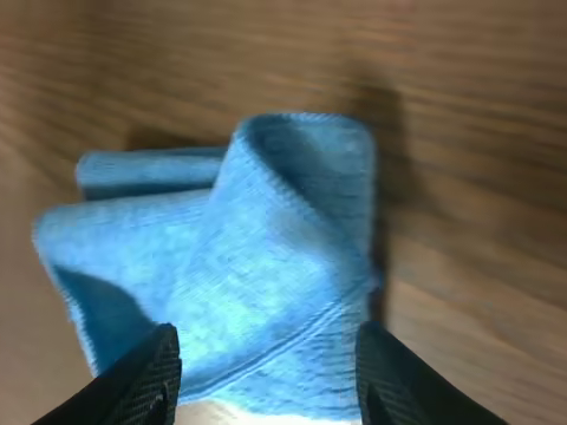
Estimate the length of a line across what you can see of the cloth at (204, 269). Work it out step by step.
Physical size ≈ 10.9 cm
Endpoints: (204, 148), (204, 398)
Size in pixels = 398 − 148 = 250 px
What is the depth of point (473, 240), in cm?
14.9
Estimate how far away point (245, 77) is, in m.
0.194
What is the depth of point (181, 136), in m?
0.211
